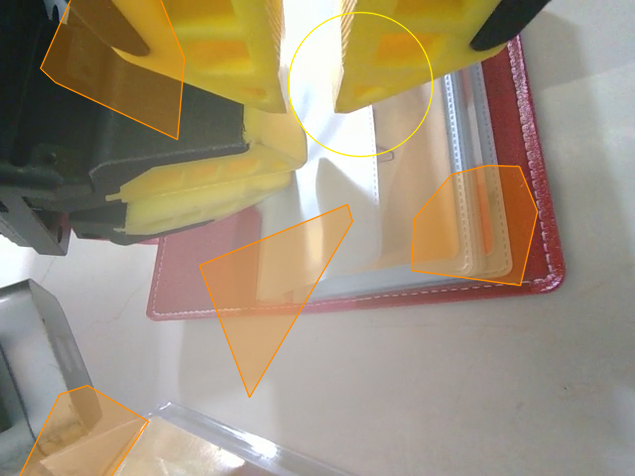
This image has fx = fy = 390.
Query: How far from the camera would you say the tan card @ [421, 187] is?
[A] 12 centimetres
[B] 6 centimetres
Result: A
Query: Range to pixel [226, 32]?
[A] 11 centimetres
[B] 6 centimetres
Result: B
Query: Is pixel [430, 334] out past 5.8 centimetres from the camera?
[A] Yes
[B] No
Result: A
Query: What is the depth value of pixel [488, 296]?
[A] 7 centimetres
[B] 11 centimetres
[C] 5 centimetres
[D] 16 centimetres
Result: B
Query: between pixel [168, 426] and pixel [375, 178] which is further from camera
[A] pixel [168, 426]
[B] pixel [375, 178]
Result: A
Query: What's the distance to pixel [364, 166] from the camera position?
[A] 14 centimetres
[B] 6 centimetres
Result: A
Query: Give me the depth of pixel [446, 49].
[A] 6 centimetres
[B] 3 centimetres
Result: A
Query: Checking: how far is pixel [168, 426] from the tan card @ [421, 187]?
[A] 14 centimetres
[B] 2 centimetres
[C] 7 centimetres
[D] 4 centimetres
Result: A
